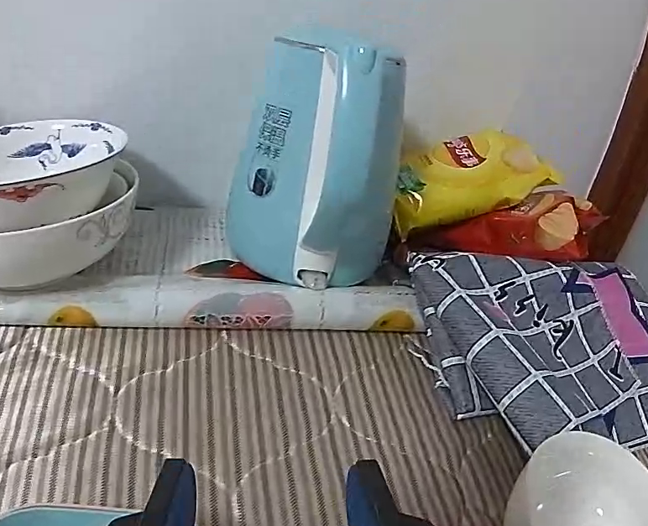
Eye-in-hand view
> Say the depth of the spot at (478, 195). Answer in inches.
~18.9 inches.
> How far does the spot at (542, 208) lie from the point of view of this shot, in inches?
~18.2 inches.
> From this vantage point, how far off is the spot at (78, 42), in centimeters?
~41.3 centimeters.
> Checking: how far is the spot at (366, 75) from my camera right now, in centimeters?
~31.6 centimeters.
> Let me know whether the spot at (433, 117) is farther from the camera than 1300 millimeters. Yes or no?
No.
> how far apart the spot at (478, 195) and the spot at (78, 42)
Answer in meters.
~0.404 meters.
